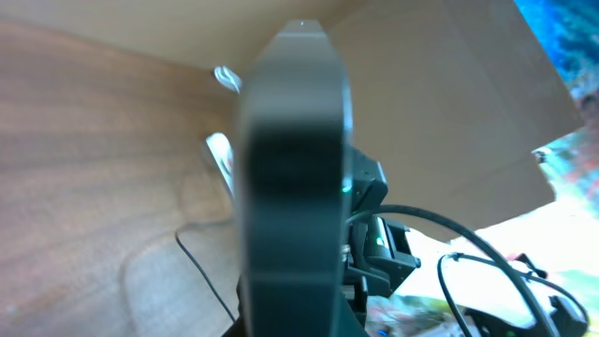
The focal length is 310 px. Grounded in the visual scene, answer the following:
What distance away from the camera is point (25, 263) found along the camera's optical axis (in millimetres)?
314

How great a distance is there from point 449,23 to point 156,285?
982 mm

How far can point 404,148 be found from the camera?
0.951 meters

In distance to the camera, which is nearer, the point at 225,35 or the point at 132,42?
the point at 132,42

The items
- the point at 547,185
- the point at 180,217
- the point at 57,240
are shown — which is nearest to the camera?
the point at 57,240

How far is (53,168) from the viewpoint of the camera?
15.02 inches

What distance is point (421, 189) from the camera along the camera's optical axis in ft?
3.121

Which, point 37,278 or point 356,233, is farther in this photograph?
point 37,278

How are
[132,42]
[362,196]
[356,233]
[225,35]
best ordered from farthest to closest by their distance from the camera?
[225,35] > [132,42] > [356,233] > [362,196]

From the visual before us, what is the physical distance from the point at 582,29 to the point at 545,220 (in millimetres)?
1336

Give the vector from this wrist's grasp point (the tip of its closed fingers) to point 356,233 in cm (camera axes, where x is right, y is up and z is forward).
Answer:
(5.4, -2.7, 19.3)

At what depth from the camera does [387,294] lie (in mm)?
297

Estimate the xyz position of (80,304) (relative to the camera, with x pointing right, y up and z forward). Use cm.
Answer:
(-24.7, -15.2, 33.8)

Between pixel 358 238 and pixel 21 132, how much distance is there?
0.422 metres

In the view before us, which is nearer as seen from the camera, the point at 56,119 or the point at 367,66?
the point at 56,119

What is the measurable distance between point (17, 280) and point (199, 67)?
2.125ft

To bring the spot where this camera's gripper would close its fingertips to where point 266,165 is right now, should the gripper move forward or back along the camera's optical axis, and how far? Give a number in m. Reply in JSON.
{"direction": "back", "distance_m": 0.051}

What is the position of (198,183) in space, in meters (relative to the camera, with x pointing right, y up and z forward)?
(-0.201, -0.029, 0.601)

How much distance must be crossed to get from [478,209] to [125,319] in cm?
93.3

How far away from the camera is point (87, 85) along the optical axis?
484 millimetres

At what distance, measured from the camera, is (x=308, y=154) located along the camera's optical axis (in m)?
0.045

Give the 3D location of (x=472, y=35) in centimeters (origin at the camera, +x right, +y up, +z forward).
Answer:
(49.6, 38.8, 86.9)

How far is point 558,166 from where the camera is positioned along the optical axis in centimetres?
221.5

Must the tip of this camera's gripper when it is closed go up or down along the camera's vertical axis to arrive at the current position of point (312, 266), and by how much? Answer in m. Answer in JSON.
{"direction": "up", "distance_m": 0.018}

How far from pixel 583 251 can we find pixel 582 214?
254 millimetres

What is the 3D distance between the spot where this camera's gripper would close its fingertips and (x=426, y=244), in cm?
27.9

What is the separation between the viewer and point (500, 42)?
0.851 metres
